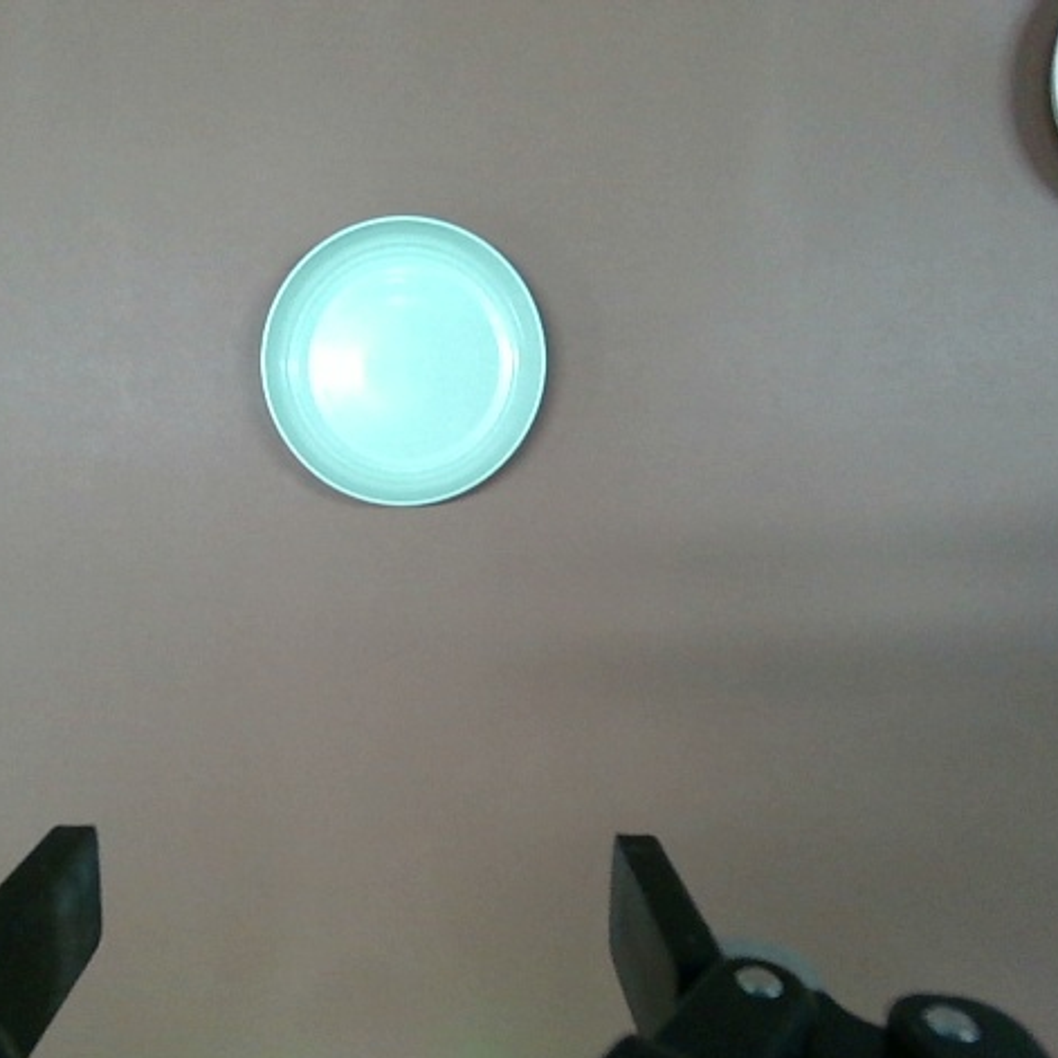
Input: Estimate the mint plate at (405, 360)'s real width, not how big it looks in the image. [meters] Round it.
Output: 0.20 m
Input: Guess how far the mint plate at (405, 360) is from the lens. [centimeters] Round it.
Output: 63 cm
